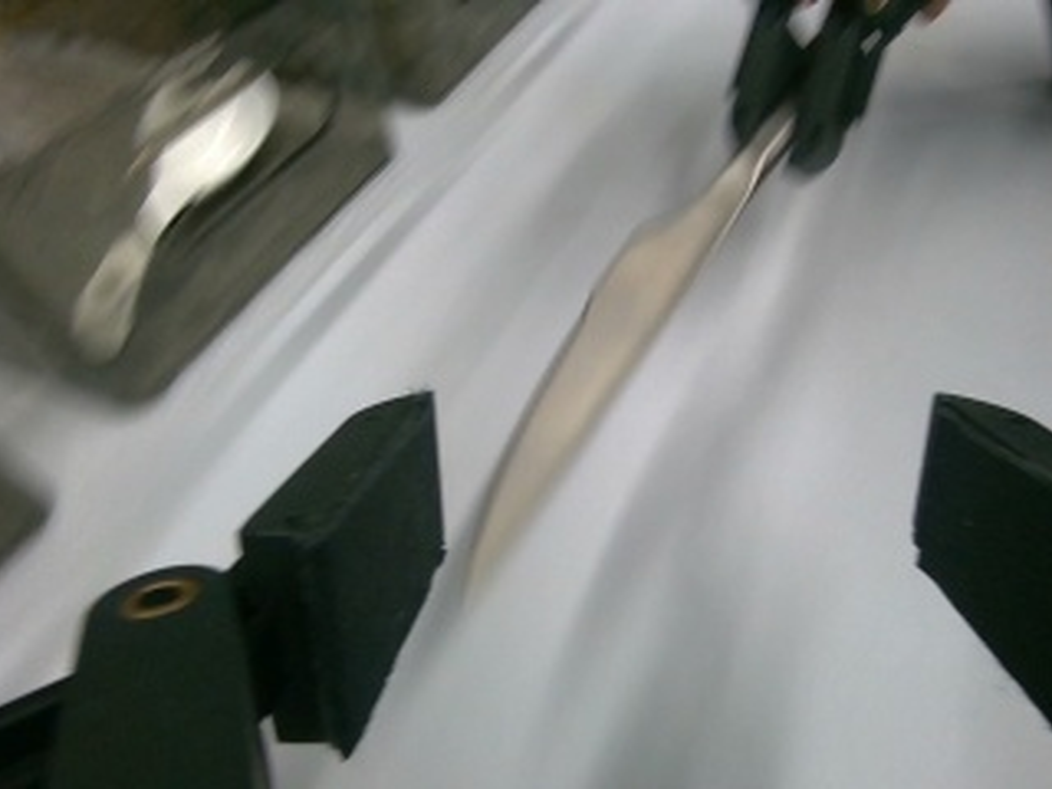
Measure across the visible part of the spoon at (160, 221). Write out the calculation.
True size ≈ 9.5 cm
Edge pixels: (76, 344), (263, 73)
Apparent size = √((263 − 76)² + (344 − 73)²) = 329 px
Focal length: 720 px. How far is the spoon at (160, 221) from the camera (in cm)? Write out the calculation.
Depth = focal length × true size ÷ apparent size = 720 × 9.5 ÷ 329 = 20.8 cm
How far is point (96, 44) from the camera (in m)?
0.358
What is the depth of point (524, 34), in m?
0.361
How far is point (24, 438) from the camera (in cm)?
20.5
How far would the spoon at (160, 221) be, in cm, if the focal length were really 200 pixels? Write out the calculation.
Depth = focal length × true size ÷ apparent size = 200 × 9.5 ÷ 329 = 5.8 cm
